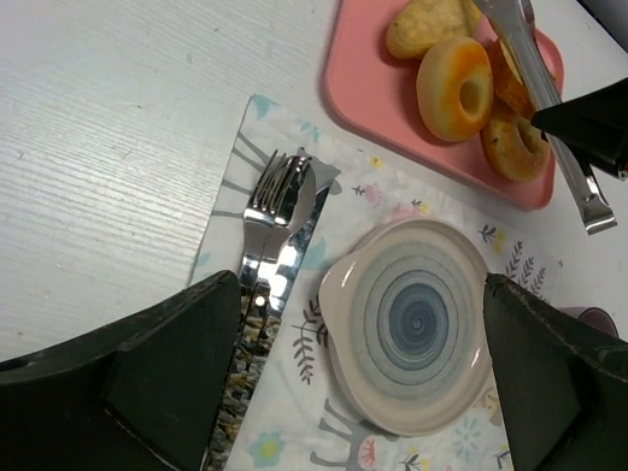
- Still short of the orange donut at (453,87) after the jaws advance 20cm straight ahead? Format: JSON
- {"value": true}
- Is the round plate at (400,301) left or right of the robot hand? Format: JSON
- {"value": "right"}
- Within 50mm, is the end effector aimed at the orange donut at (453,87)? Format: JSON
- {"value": false}
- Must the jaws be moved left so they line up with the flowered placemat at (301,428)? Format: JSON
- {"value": true}
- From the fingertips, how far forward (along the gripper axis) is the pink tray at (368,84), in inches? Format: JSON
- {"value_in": 11.3}
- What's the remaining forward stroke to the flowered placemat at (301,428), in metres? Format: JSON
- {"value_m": 0.028}
